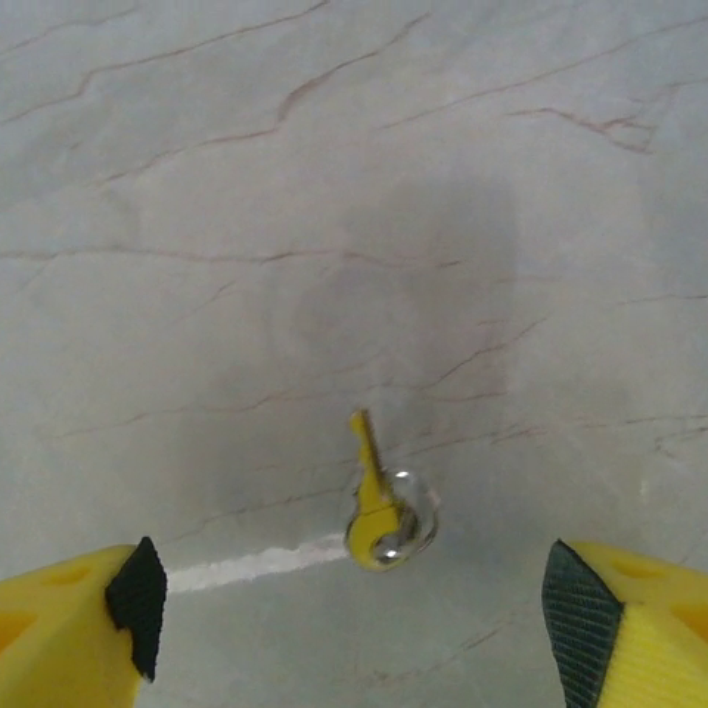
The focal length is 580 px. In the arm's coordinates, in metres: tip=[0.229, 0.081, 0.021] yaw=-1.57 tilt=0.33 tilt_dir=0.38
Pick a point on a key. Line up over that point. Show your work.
Key: at (376, 509)
Going straight down, the gripper lands at: (357, 536)
Offset right in the image ≈ 0.004 m
Offset up in the image ≈ 0.005 m
Image right, in the arm's axes = (cos(yaw), sin(yaw)) = (cos(-1.57), sin(-1.57)) = (0.001, -1.000)
Image up, in the arm's axes = (-sin(yaw), cos(yaw)) = (1.000, 0.001)
Move = offset right × image right + offset up × image up = 0.004 × (0.001, -1.000) + 0.005 × (1.000, 0.001) = (0.005, -0.004) m
New position = tip + move = (0.229, 0.081) + (0.005, -0.004) = (0.234, 0.077) m
Length of the move = √(0.005² + (-0.004)²) = 0.006 m
Lined up before the move (within 0.02 m)? 0.006 < 0.02, so yes
